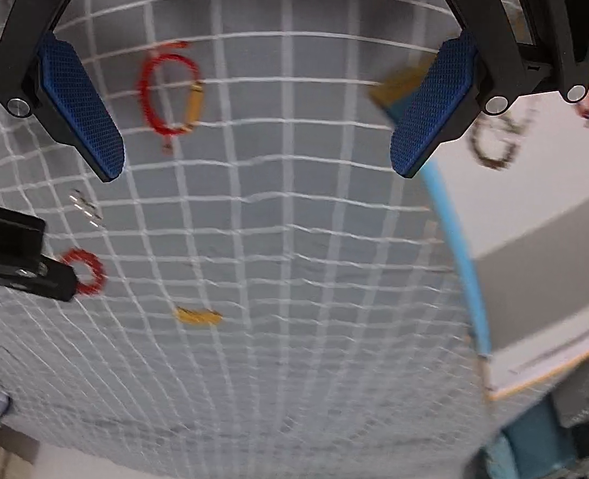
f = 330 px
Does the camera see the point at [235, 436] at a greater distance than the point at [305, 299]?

Yes

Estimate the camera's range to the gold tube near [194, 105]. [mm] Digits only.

241

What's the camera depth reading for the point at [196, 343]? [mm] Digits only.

460

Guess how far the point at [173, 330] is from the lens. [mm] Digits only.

438

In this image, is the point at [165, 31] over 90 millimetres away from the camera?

Yes

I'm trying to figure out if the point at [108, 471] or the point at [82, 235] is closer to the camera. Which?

point at [82, 235]

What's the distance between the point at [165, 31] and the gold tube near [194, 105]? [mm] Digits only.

66

